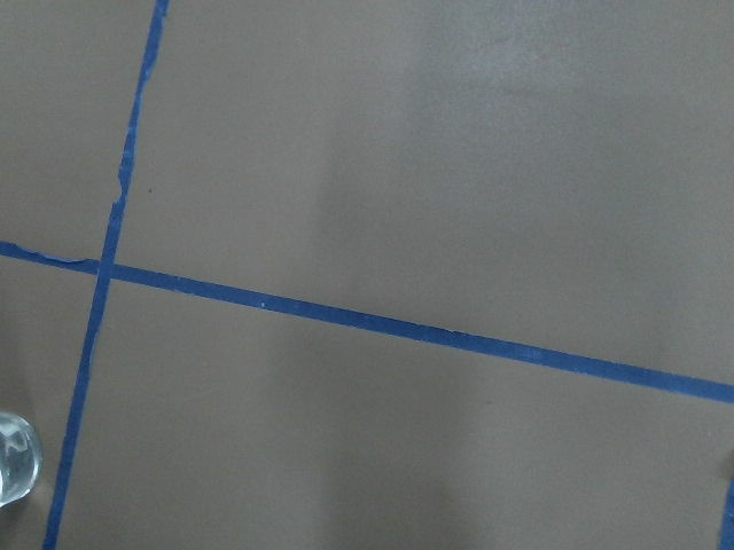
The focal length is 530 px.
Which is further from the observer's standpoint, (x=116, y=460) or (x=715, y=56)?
(x=116, y=460)

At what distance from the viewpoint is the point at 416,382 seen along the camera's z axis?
321 millimetres

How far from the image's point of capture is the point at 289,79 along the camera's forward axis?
13.50 inches

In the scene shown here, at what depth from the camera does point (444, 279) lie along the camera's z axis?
1.055ft

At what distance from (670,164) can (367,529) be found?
0.280 metres

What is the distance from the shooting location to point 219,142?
348 millimetres

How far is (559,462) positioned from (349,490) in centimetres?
12.5

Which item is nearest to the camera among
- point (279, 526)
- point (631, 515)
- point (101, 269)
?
point (631, 515)

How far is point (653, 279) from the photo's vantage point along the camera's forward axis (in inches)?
11.94

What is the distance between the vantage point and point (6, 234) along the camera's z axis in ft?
1.216

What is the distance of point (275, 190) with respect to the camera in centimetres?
34.1

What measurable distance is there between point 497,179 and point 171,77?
0.741 ft

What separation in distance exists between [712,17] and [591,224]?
0.138 m

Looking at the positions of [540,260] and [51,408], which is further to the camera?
[51,408]

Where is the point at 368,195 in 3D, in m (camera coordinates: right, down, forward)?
(0.000, -0.049, 0.331)

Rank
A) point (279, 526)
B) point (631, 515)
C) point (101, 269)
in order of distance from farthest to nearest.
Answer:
point (101, 269), point (279, 526), point (631, 515)

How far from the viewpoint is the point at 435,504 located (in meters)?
0.316

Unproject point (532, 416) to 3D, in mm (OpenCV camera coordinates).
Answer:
(96, 84, 310)

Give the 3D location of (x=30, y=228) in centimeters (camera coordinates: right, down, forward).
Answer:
(-23.5, -3.1, 36.8)

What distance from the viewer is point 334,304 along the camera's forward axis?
331 mm

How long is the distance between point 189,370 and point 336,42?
0.760ft

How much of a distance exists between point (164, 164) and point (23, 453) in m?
0.211

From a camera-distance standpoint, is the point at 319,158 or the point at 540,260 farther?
the point at 319,158
